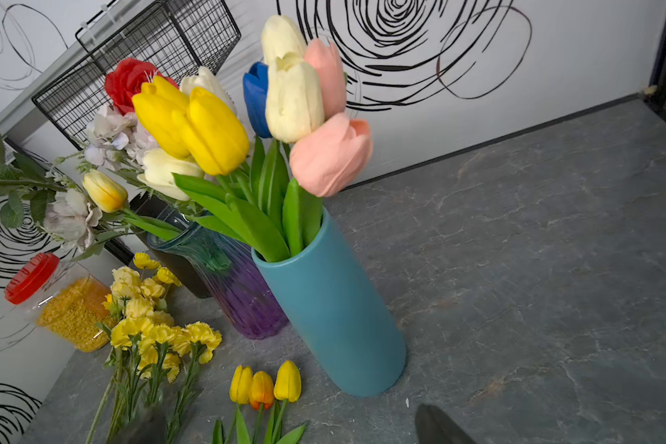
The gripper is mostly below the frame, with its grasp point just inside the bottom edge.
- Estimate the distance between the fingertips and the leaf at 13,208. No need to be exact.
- It measures 37 cm.
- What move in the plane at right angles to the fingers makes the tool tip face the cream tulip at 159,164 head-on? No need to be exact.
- It needs 9 cm left and 4 cm up.
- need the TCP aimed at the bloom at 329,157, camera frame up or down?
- The gripper should go up.
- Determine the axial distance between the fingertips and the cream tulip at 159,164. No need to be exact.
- 15 cm or so.
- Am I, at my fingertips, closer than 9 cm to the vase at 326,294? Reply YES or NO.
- NO
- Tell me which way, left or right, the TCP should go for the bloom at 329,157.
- From what I can see, right.
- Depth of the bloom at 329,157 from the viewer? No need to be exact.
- About 16 cm.
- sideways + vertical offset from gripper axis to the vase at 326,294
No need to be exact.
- Go 3 cm right and 6 cm down.
